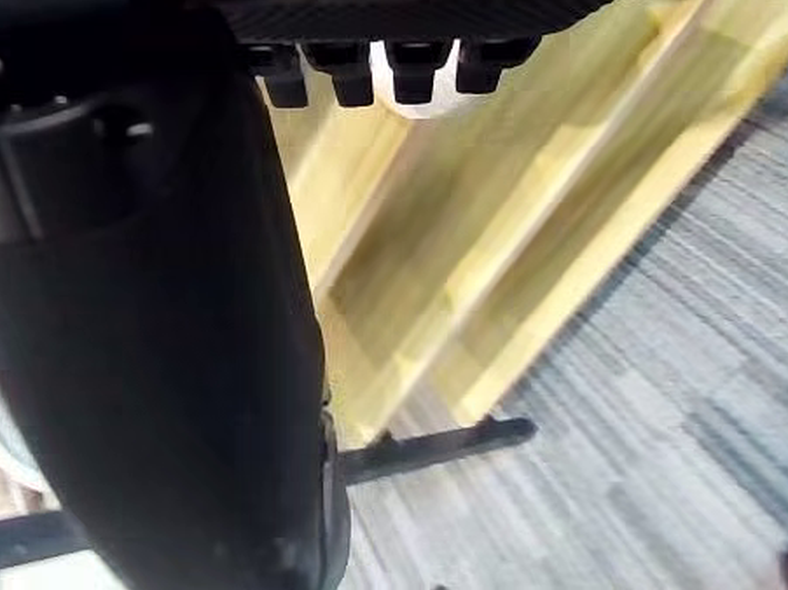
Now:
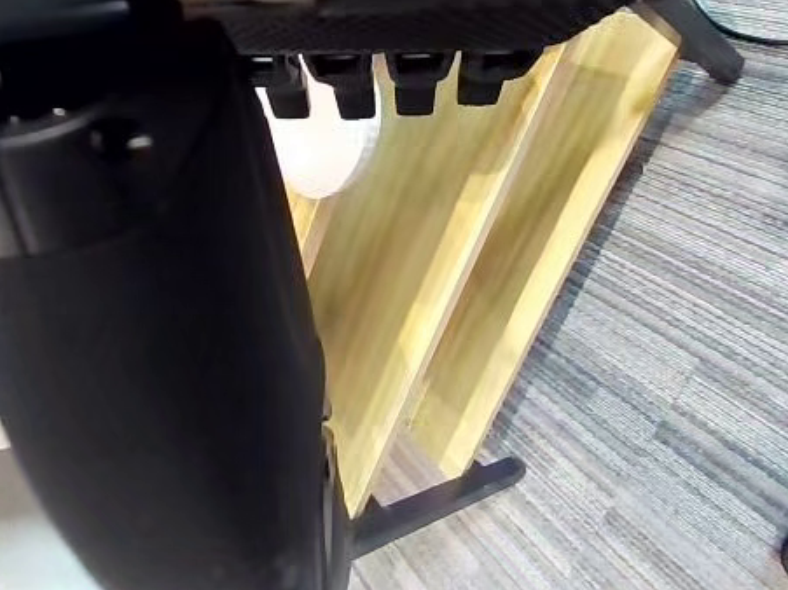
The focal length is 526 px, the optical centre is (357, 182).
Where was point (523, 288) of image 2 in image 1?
[576, 255]
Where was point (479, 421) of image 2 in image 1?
[501, 378]
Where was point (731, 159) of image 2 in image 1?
out of view
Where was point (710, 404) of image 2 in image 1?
[748, 404]
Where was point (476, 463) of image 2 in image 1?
[489, 417]
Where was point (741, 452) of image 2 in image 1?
[770, 457]
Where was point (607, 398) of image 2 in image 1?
[637, 380]
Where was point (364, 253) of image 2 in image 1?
[423, 190]
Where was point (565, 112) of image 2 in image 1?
[667, 76]
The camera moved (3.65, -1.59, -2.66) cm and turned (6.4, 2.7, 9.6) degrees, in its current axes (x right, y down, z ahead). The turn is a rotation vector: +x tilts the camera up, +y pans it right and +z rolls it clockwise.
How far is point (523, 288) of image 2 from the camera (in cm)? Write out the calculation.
In image 1: (576, 255)
Lens distortion: small
Without the rotation = (576, 255) rotated by (-6.4, -2.7, -9.6) degrees = (565, 278)
Disparity in x = 565 - 523 = 42 px
Pixels from centre = 565 - 357 = 208 px
Depth = (focal length · move right - pixels from centre · move ahead) / disparity = (526 · 3.65 - 208 · (-2.66)) / 42 = (1919.9 - (-553.28)) / 42 = 2473.18 / 42 = 58.9 cm
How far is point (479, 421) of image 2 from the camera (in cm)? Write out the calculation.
In image 1: (501, 378)
Lens distortion: small
Without the rotation = (501, 378) rotated by (-6.4, -2.7, -9.6) degrees = (517, 418)
Disparity in x = 517 - 479 = 38 px
Pixels from centre = 517 - 357 = 160 px
Depth = (focal length · move right - pixels from centre · move ahead) / disparity = (526 · 3.65 - 160 · (-2.66)) / 38 = (1919.9 - (-425.6)) / 38 = 2345.5 / 38 = 61.7 cm
